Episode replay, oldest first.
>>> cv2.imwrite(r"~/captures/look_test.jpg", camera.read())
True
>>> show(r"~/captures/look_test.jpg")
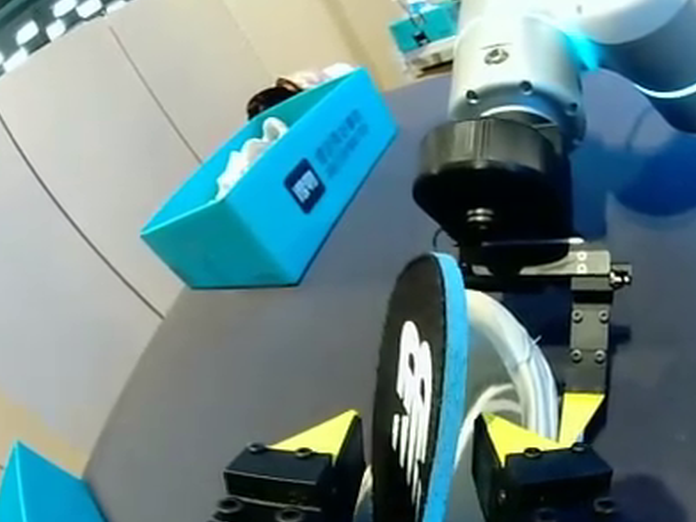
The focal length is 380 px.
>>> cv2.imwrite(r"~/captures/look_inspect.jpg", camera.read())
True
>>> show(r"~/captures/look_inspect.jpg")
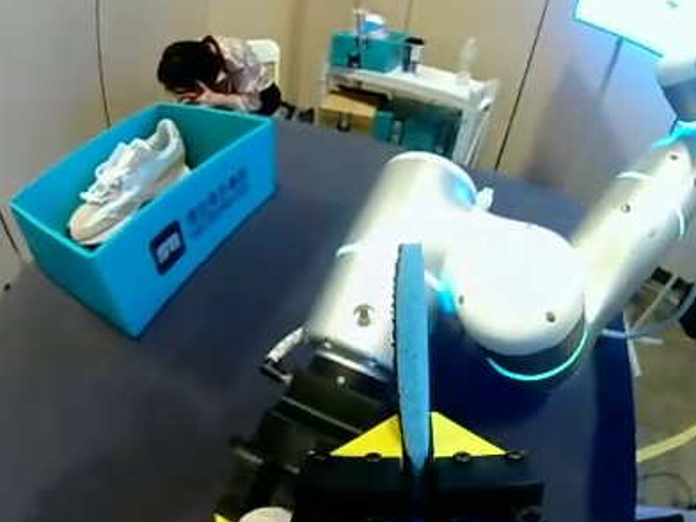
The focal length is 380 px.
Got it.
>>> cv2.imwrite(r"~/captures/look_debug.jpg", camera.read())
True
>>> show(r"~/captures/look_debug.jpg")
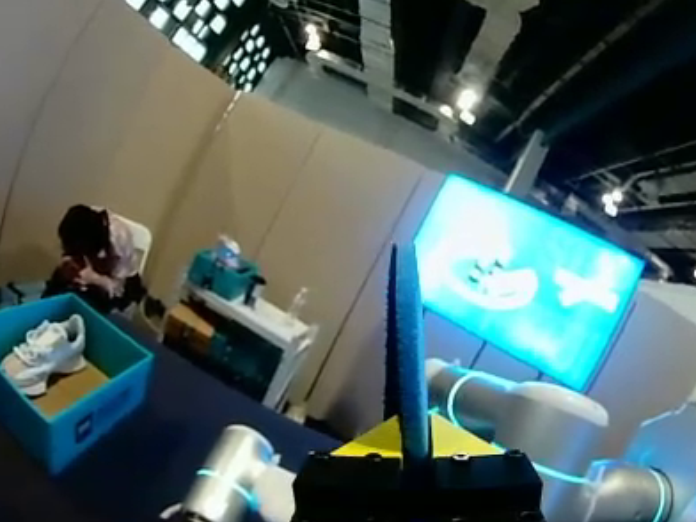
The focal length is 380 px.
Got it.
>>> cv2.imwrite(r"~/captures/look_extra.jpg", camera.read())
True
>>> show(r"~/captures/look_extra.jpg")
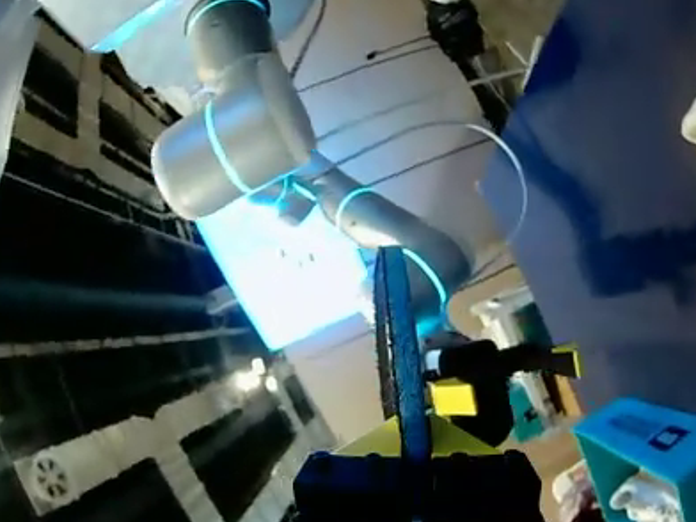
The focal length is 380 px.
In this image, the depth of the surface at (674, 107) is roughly 0.267 m.
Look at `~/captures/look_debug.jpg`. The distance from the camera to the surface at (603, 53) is 3.880 m.
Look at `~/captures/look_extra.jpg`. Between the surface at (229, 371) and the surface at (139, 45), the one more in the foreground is the surface at (139, 45).
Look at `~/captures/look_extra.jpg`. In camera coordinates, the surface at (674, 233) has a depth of 0.342 m.
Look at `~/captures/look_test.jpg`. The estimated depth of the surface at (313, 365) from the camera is 0.343 m.
